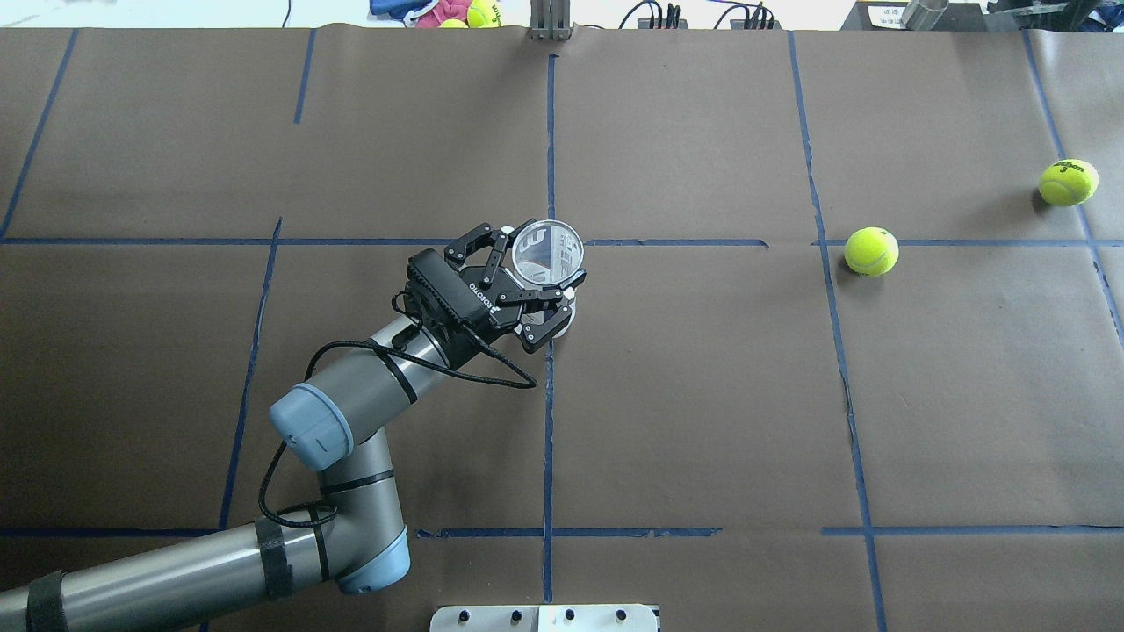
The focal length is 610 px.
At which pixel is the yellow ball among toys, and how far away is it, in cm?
(481, 14), 111.5 cm
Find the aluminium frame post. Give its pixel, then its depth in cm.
(549, 18), 99.0 cm
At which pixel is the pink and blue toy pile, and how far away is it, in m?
(414, 14), 1.166 m
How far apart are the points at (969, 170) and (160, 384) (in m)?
1.21
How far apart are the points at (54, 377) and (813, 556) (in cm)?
100.9
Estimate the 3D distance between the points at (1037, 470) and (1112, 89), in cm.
67.0
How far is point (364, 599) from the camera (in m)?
0.73
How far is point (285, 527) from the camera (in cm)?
58.8
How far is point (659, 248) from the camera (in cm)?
89.4
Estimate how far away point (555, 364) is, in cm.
82.9
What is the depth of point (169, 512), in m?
0.76
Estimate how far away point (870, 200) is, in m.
0.93
